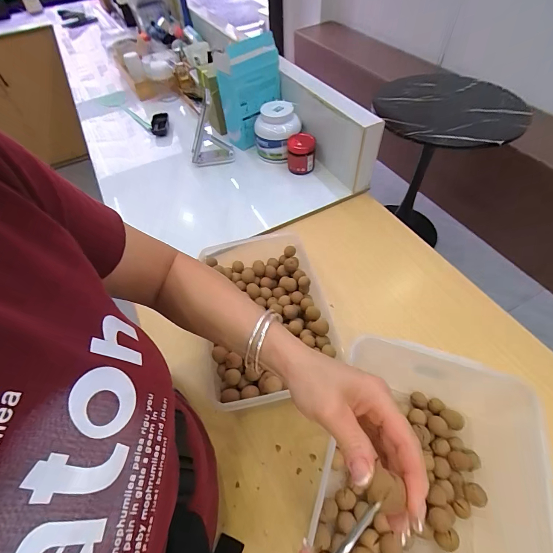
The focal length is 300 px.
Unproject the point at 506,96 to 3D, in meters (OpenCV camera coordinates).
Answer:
(0.938, -0.734, 1.221)

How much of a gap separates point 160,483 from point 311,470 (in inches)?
11.12

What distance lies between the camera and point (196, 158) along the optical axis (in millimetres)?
789

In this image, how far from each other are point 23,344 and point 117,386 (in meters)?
0.06

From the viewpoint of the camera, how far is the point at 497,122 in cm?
104.5

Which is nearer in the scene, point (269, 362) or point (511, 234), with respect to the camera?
point (269, 362)

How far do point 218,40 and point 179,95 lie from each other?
0.696 feet

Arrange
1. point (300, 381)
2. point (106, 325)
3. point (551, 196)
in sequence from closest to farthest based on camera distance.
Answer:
1. point (106, 325)
2. point (300, 381)
3. point (551, 196)

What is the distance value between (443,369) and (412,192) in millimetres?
1459

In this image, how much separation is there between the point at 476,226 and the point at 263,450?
72.76 inches

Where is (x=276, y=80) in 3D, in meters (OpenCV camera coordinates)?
(0.001, -0.479, 0.732)

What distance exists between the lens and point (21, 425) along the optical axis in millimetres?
148

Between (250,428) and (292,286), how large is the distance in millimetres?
237

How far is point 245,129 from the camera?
31.41 inches

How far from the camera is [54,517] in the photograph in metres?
0.15

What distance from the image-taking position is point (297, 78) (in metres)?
0.73

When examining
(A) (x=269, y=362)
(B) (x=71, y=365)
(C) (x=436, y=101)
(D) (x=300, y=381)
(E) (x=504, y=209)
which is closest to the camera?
(B) (x=71, y=365)

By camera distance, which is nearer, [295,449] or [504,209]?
[295,449]

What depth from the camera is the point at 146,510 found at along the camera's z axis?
0.19 metres

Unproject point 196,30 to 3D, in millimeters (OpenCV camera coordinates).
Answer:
(-281, -865, 1051)

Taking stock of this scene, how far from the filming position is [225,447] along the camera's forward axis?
43.8cm

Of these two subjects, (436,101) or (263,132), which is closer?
(263,132)

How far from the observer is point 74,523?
0.494 ft
